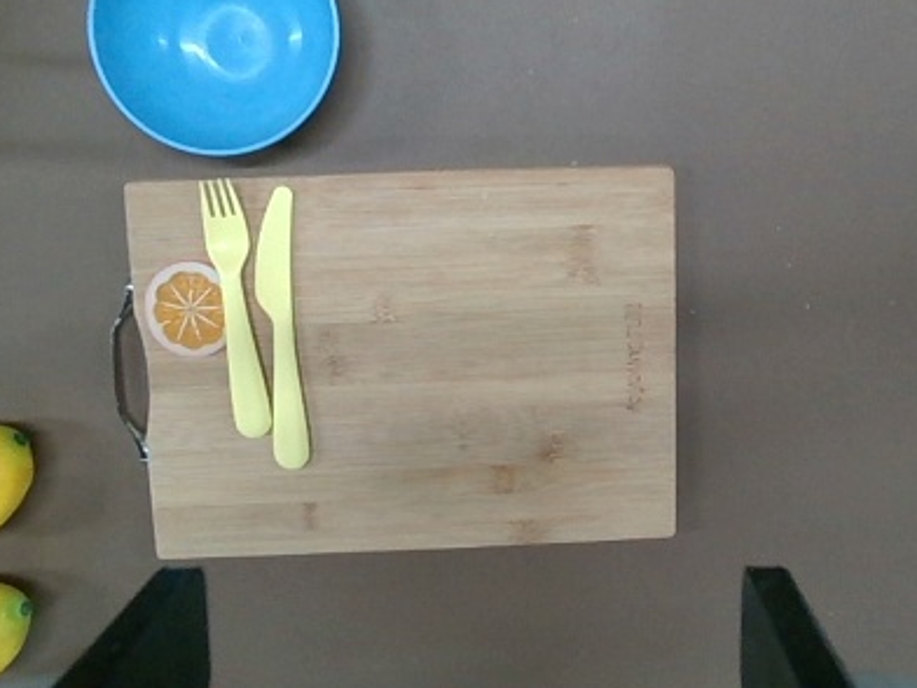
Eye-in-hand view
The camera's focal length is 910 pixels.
<question>How far is it from the fingertips to the orange near 185,305? Report lengths in cm.</question>
<answer>42.6 centimetres</answer>
<question>Along the approach direction, how far must the gripper still advance to reach the blue bowl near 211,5? Report lengths in cm.</question>
<answer>37.3 centimetres</answer>
<question>lateral/vertical alignment correction for the blue bowl
Report lengths in cm.</question>
<answer>17.6 centimetres to the left and 16.8 centimetres up</answer>
